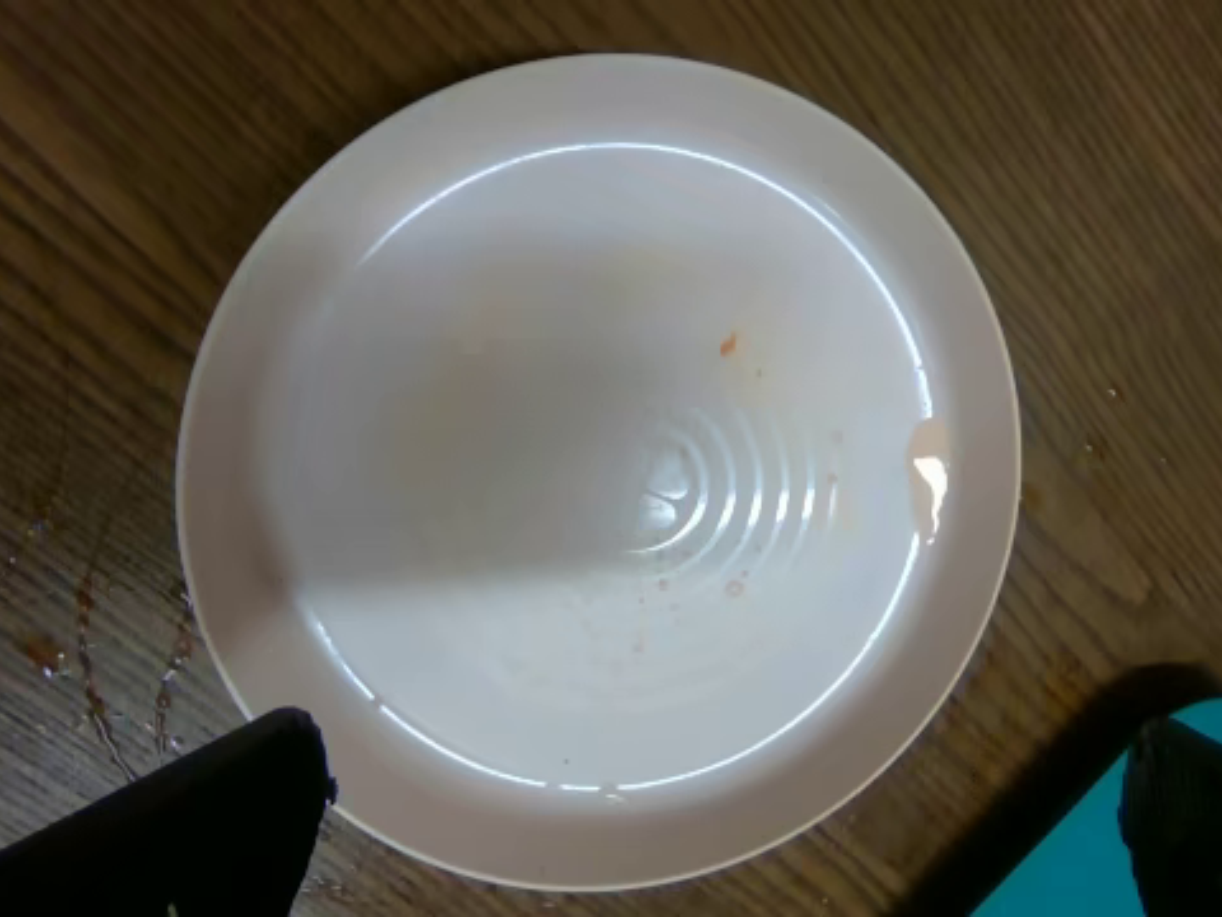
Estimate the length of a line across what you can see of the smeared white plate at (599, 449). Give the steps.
Physical span: about 19.1 cm
Opposite edges: (310, 180), (890, 760)
Span in the image = sqrt((890 - 310)^2 + (760 - 180)^2) = 820 px
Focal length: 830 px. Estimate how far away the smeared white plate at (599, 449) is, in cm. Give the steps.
Depth = focal length * physical span / span in the image = 830 * 19.1 / 820 = 19.3 cm
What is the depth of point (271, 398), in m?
0.175
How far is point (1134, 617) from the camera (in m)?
0.264
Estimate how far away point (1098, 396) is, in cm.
24.5
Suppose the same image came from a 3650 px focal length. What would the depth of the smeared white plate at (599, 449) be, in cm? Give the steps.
Depth = focal length * physical span / span in the image = 3650 * 19.1 / 820 = 85.0 cm
